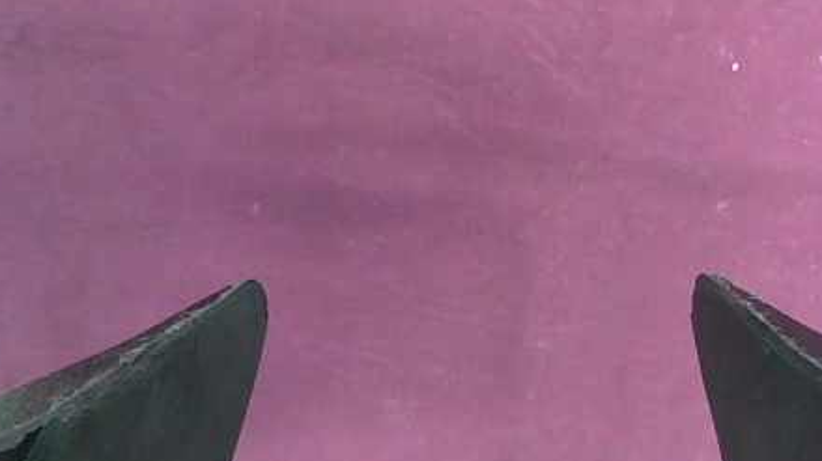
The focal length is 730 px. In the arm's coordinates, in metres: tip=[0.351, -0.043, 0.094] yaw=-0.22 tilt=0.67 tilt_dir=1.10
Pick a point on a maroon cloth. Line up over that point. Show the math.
Maroon cloth: at (467, 28)
Where the gripper would land: (441, 199)
Gap right in the picture ≈ 0.009 m
Gap up in the picture ≈ 0.051 m
Picture right, in the arm's axes = (cos(yaw), sin(yaw)) = (cos(-0.22), sin(-0.22)) = (0.976, -0.218)
Picture up, in the arm's axes = (-sin(yaw), cos(yaw)) = (0.218, 0.976)
Move = gap right * picture right + gap up * picture up = 0.009 * (0.976, -0.218) + 0.051 * (0.218, 0.976) = (0.020, 0.048) m
Target = tip + move = (0.351, -0.043) + (0.020, 0.048) = (0.371, 0.005) m
Length of the move = sqrt(0.020^2 + 0.048^2) = 0.052 m
Already lined up (within 0.02 m)? 0.052 >= 0.02, so no
